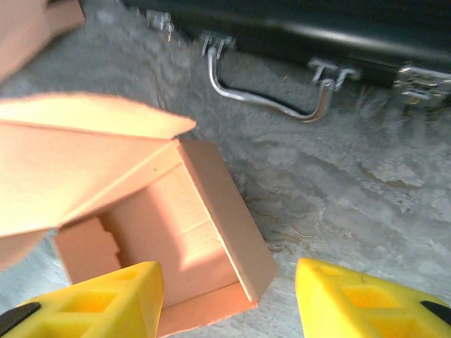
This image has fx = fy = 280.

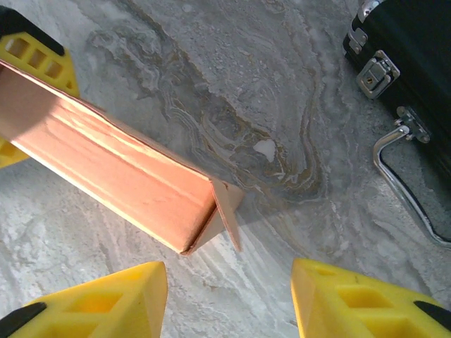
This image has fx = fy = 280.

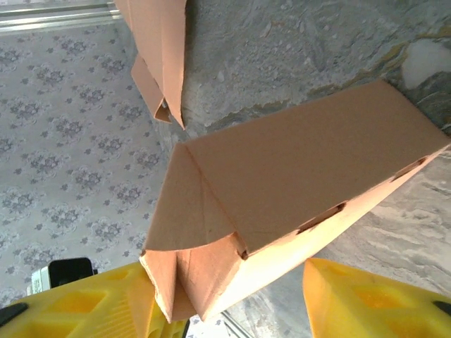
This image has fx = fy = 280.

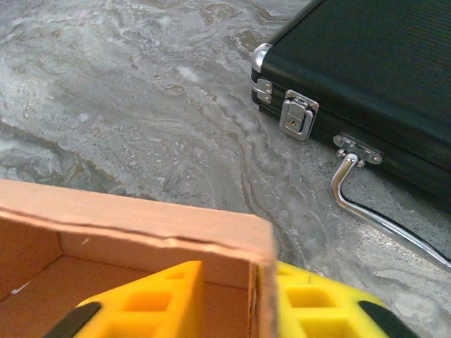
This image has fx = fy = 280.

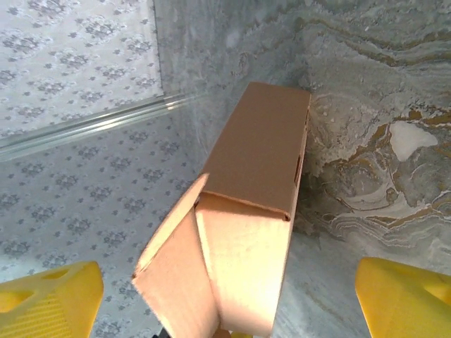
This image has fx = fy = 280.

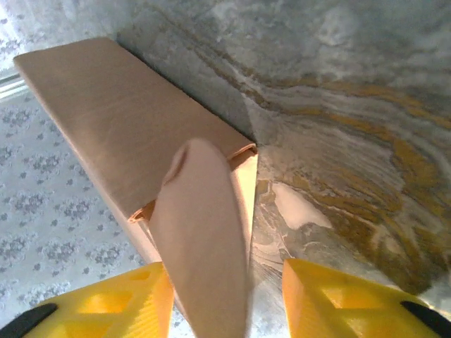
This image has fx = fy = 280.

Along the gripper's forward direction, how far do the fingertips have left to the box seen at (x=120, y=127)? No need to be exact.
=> 19 mm
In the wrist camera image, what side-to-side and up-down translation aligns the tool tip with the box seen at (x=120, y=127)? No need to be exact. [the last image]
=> 36 mm to the left and 46 mm up
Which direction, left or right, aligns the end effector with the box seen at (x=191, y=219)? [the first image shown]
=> Left
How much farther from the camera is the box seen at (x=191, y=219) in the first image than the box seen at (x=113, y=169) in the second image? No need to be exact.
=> 75 mm
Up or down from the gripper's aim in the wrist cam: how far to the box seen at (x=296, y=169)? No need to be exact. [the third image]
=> 34 mm up
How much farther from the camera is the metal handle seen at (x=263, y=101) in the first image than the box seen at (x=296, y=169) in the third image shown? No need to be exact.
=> 127 mm
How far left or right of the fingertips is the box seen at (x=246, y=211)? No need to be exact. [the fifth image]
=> 7 mm to the right
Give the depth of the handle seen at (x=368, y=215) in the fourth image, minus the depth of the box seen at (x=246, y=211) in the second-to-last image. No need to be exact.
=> 82 mm
